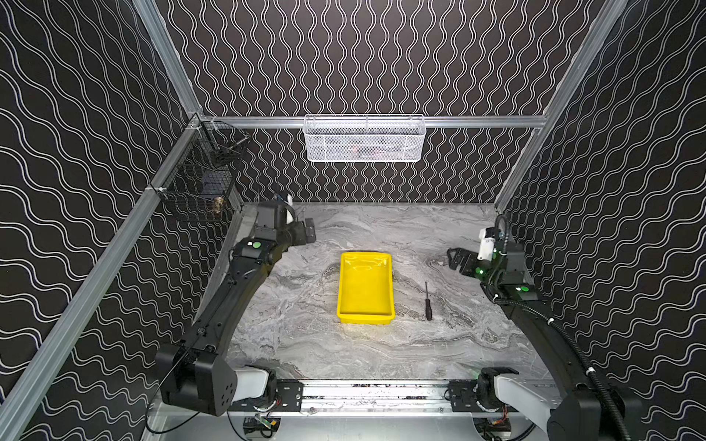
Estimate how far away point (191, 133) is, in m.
0.878
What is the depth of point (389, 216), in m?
1.192
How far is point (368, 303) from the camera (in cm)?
92.2
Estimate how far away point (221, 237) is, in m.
1.138
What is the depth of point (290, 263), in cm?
103.0
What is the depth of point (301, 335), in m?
0.872
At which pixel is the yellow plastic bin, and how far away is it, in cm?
(364, 296), 94.5 cm
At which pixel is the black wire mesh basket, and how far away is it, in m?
(197, 176), 0.961 m
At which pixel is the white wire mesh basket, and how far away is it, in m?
(367, 142), 1.315 m
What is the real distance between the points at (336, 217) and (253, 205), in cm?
39.1
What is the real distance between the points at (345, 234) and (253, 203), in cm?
47.6
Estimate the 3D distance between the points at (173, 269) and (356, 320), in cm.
58.1
